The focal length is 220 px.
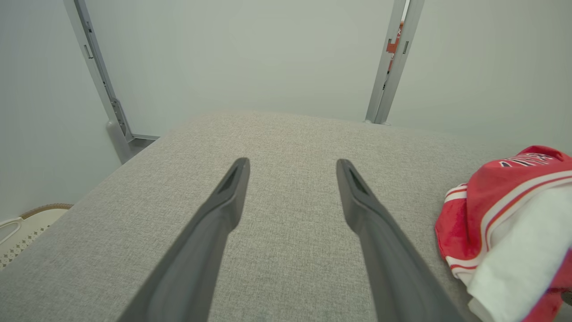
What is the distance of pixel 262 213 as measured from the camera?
236mm

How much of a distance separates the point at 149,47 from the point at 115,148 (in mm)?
361

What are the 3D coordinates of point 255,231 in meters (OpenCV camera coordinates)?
(-0.031, 0.078, 0.218)

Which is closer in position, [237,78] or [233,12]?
[233,12]

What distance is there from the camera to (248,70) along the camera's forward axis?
734 mm

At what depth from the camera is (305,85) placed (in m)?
0.736

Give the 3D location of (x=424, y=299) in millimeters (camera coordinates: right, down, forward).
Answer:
(33, 34, 50)

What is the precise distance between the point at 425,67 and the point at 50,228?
879mm

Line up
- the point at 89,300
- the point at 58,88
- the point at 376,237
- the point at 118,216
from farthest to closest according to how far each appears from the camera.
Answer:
the point at 58,88, the point at 118,216, the point at 89,300, the point at 376,237

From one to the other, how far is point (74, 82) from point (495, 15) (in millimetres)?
1129

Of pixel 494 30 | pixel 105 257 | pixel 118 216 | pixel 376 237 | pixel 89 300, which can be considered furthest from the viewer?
pixel 494 30

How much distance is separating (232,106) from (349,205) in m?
0.785

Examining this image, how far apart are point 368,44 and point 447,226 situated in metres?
0.596

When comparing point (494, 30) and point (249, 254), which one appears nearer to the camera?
point (249, 254)

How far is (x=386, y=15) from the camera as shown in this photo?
1.974 ft

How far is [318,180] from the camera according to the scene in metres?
0.280

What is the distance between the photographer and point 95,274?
0.182m

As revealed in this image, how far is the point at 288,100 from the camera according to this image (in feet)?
2.536

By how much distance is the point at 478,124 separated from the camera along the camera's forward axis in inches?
28.31

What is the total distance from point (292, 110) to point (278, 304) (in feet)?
2.223

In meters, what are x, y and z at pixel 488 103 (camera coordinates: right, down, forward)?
(0.648, -0.161, 0.678)

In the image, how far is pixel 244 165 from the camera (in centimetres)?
9.8

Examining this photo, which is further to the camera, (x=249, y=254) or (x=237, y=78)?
(x=237, y=78)
